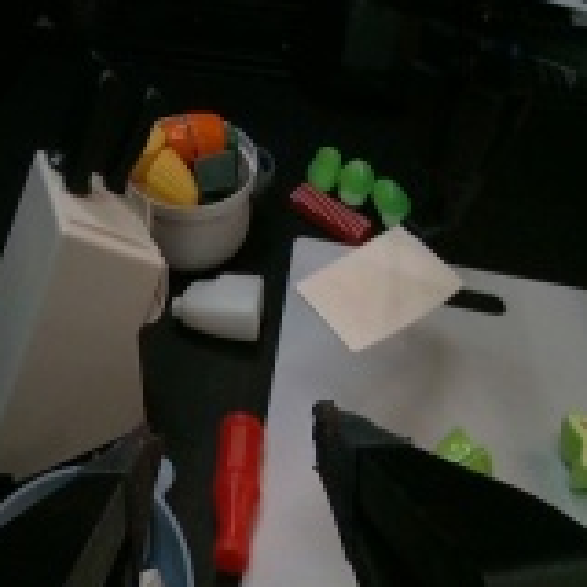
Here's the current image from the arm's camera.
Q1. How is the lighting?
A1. Dim

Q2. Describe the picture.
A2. A dark gripper reaches over a black surface with a white cutting board, a pale knife block, a pot of toy-like food, a white bottle and a red bottle-shaped object.

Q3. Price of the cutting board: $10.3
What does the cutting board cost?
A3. $10.3

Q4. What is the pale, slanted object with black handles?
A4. A knife block

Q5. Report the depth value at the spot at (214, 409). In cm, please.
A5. It's 41.3 cm away.

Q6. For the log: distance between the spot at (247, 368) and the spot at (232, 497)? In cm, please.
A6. About 11.4 cm.

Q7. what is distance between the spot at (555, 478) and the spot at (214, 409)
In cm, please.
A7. Straight line: 23.5 cm.

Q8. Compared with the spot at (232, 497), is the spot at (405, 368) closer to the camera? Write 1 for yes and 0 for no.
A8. 0

